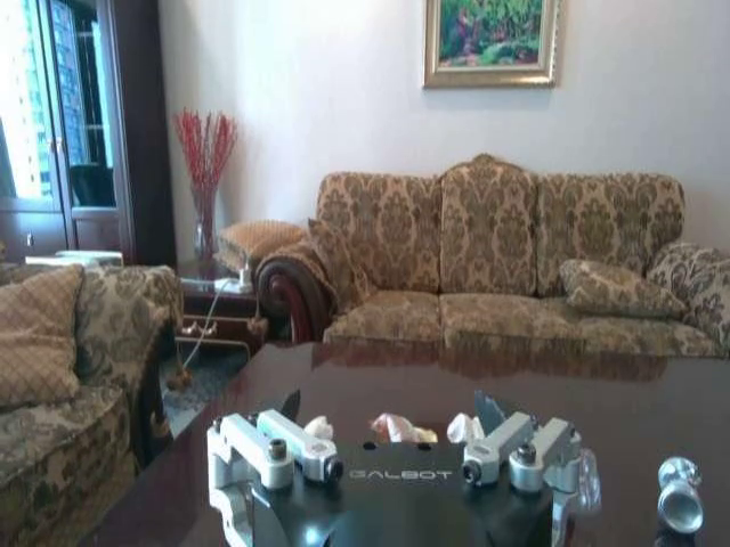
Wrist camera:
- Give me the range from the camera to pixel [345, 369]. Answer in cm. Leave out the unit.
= 102.3
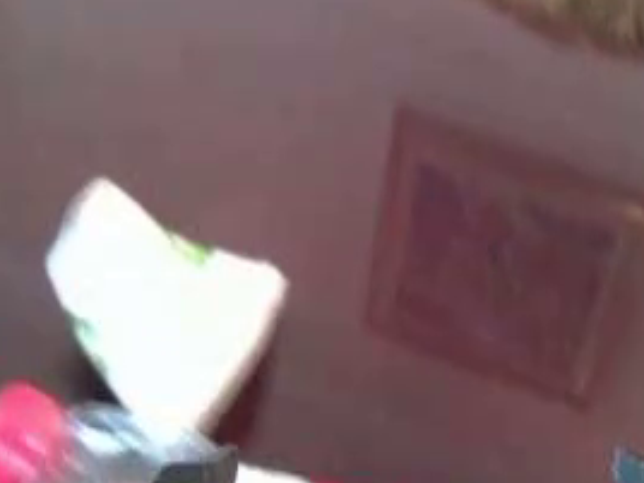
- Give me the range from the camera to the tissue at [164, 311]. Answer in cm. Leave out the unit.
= 34.6
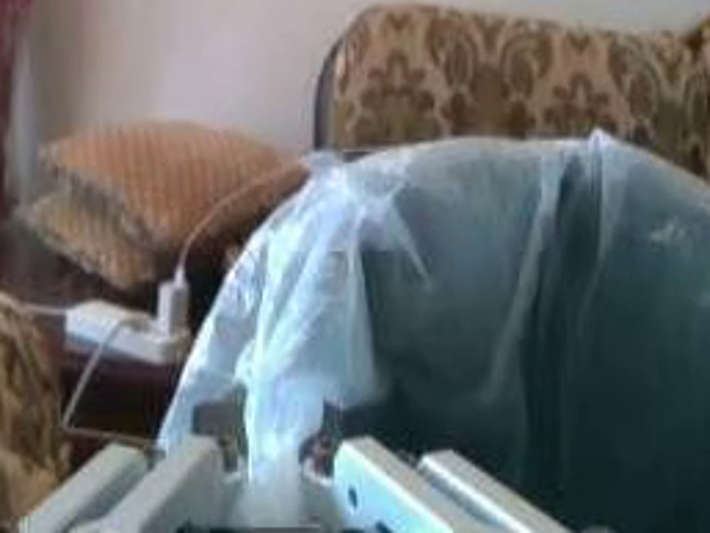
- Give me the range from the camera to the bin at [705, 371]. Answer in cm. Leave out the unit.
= 28.4
